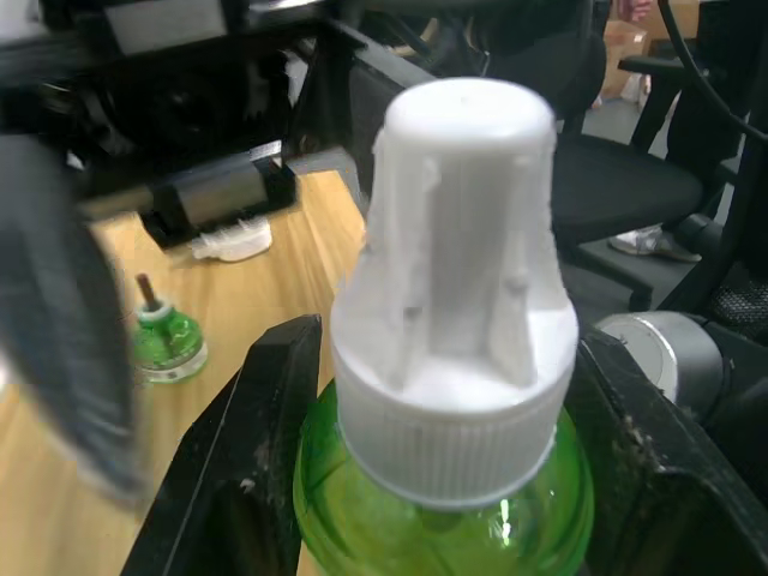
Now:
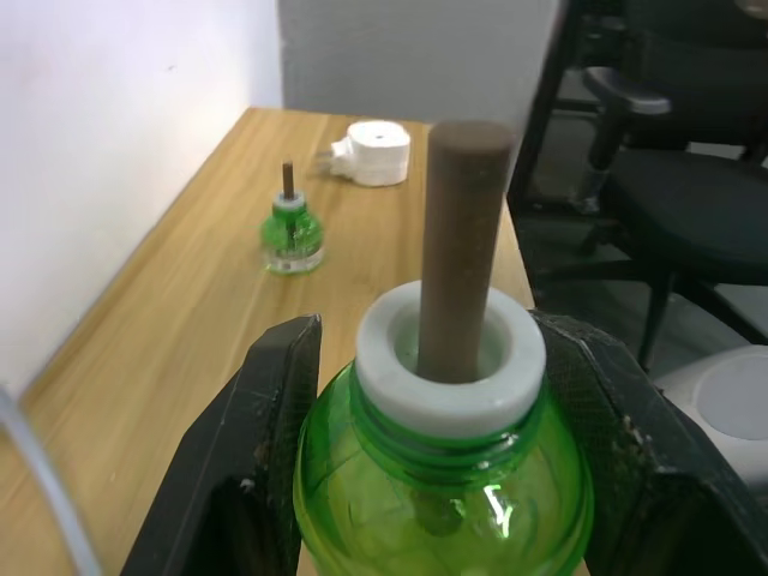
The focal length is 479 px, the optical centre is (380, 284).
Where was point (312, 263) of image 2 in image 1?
[199, 362]
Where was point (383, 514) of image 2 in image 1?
moved
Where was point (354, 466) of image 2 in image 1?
moved
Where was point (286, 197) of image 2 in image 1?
[150, 309]
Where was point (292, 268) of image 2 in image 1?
[178, 374]
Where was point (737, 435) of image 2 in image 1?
hidden
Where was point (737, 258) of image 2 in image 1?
[588, 219]
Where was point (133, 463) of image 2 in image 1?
out of view
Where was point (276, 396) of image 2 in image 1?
on the gripper
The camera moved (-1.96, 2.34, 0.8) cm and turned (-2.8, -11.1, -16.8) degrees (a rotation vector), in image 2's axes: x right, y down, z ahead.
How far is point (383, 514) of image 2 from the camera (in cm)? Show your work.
Match in image 1: it moved, so can't triangulate
Estimated depth ≈ 6.4 cm
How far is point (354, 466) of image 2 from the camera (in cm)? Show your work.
Match in image 1: it moved, so can't triangulate
Estimated depth ≈ 6.7 cm
